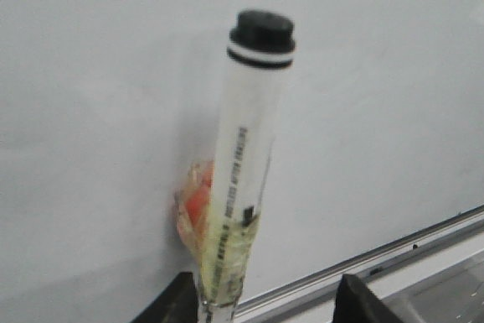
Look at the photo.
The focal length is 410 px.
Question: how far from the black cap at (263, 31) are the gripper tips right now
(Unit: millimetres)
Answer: 71 mm

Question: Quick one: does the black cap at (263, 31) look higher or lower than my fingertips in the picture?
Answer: higher

